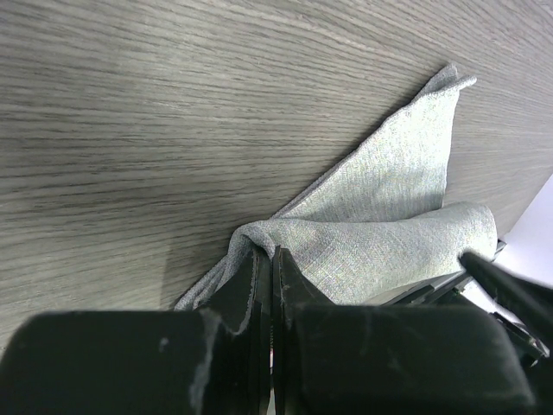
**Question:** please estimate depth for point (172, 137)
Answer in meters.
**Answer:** About 0.103 m from the camera.

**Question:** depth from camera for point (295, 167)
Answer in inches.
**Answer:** The camera is 5.8 in from point (295, 167).

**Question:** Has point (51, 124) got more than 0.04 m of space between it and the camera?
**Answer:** yes

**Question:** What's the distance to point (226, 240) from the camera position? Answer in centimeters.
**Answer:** The camera is 14.5 cm from point (226, 240).

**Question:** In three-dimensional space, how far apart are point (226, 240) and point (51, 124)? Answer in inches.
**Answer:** Approximately 3.1 in.

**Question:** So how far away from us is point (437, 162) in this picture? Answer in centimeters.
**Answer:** Maybe 22.4 cm.

